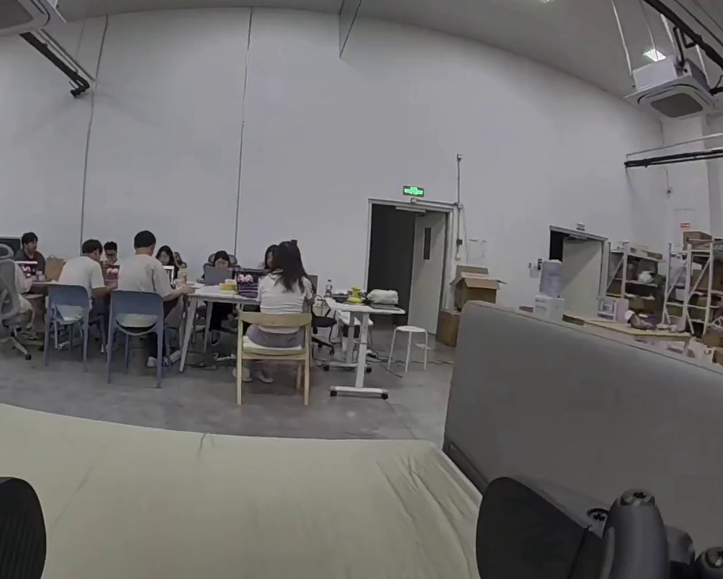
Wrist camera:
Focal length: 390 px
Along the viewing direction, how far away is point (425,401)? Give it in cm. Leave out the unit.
326.2
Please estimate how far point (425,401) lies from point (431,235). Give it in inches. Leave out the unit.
162.1
